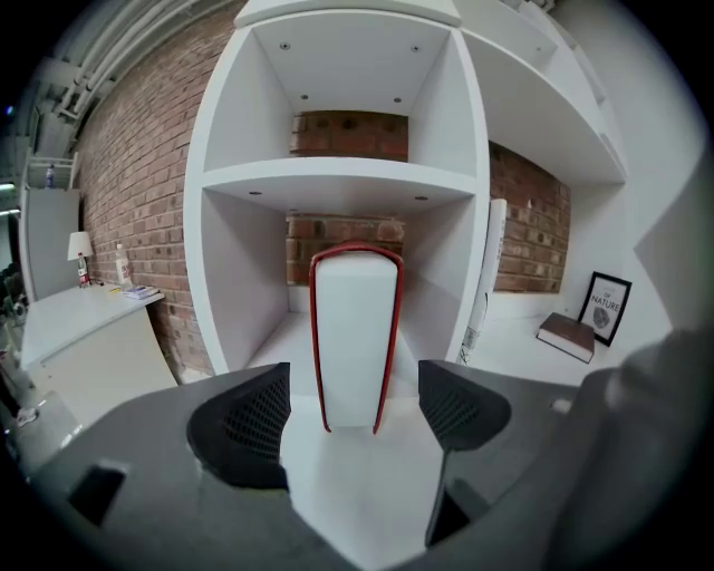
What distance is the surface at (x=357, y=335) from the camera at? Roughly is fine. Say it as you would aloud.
ten centimetres
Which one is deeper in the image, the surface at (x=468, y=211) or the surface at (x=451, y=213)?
the surface at (x=451, y=213)
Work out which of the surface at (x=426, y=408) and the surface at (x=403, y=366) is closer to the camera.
the surface at (x=426, y=408)
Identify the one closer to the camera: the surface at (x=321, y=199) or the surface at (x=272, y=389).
the surface at (x=272, y=389)
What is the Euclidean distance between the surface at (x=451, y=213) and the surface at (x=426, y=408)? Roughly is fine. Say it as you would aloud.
eighteen centimetres
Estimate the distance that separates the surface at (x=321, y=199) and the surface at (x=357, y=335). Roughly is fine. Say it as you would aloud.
eighteen centimetres
